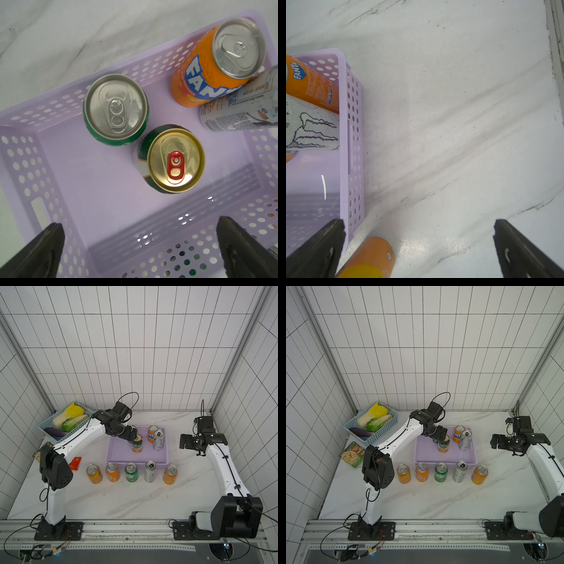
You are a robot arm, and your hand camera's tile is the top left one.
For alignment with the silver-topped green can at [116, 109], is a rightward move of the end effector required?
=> No
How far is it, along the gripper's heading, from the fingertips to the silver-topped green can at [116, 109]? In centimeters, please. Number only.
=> 6.6
